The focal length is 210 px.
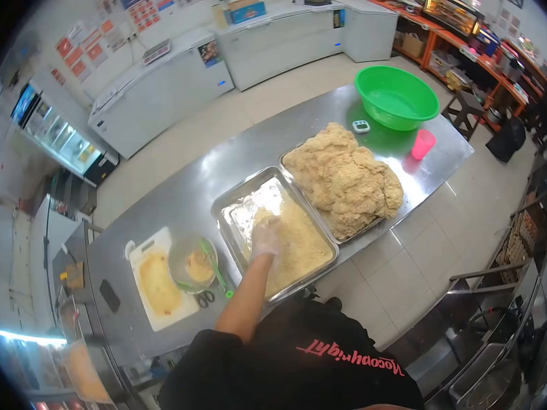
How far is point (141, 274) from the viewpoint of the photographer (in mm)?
683

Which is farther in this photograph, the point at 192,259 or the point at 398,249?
the point at 398,249

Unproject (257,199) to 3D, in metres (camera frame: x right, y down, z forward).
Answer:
(-0.057, -0.020, 0.732)

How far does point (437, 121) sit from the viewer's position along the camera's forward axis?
2.264ft

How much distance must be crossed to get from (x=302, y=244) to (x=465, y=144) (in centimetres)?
92.6

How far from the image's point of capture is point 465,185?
149.9 cm

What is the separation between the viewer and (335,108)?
845 mm

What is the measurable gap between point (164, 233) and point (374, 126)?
973 mm

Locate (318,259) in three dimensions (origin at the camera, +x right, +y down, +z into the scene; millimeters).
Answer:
(132, 163, 599)

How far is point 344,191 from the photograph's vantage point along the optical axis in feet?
1.764

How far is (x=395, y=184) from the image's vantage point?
0.547 meters

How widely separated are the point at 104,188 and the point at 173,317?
2.509 m

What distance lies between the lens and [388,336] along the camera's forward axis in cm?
106.6

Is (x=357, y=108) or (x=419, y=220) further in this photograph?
(x=419, y=220)

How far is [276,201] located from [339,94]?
622 millimetres

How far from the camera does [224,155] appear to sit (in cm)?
86.9

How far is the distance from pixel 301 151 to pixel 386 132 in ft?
1.389

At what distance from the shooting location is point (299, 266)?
60.0cm

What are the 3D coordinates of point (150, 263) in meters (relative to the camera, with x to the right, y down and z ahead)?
(-0.485, 0.222, 0.698)

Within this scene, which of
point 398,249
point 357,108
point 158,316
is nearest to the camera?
point 158,316

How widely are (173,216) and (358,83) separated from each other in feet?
3.070

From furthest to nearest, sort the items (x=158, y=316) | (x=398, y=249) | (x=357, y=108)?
(x=398, y=249) > (x=357, y=108) > (x=158, y=316)
